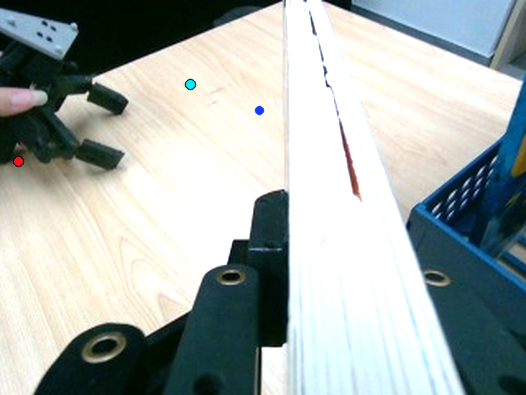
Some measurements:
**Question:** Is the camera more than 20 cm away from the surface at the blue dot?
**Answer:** yep

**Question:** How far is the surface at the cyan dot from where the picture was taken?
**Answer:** 46.9 cm

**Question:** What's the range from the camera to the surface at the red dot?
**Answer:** 39.9 cm

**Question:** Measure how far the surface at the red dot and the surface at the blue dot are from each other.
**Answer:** 26.8 cm

